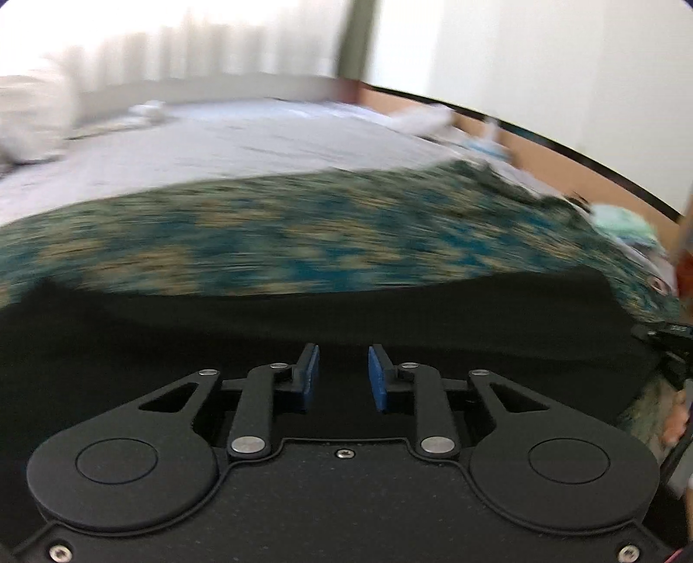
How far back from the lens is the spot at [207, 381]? Roughly 8.7 centimetres.
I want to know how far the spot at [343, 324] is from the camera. Roughly 24.0 centimetres.
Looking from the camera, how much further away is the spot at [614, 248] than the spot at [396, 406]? Roughly 34.5 centimetres.
